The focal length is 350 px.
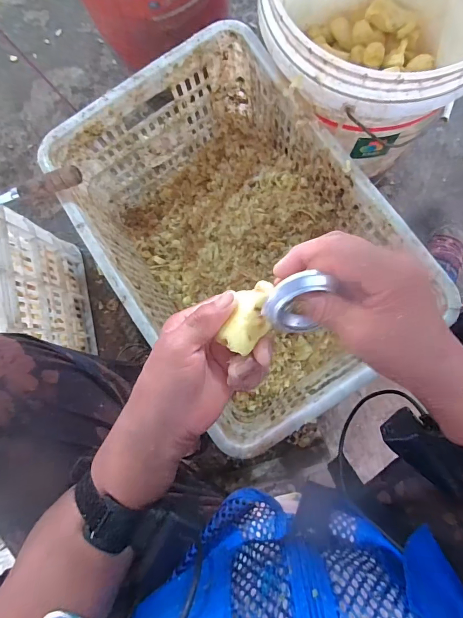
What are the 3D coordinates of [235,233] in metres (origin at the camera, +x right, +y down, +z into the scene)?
(0.008, -0.138, 0.643)

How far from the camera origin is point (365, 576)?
0.253 metres

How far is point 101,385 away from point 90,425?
59 millimetres

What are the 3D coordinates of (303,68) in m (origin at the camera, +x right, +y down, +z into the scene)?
(0.086, -0.287, 0.413)

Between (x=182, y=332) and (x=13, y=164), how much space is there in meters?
0.794

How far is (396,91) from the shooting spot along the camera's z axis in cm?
39.3

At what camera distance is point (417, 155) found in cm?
75.9

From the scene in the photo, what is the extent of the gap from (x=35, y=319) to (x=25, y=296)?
4.1cm

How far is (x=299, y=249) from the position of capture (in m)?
0.278

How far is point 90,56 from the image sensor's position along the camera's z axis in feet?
2.661

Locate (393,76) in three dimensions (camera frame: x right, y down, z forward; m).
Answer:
(0.177, -0.254, 0.379)

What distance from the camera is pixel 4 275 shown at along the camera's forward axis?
49.7cm

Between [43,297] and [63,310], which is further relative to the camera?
[63,310]

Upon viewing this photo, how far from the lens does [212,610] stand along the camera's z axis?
258 millimetres

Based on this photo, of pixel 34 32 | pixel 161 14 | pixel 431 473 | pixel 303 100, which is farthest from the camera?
pixel 34 32

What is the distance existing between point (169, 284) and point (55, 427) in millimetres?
424

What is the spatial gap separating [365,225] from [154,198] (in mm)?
444

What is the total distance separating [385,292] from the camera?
0.227 m

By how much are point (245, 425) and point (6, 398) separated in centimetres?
33.6

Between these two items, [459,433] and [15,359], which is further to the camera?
[15,359]

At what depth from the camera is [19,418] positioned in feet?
0.988

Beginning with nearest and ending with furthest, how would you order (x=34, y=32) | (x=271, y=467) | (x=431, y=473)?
(x=431, y=473) < (x=271, y=467) < (x=34, y=32)
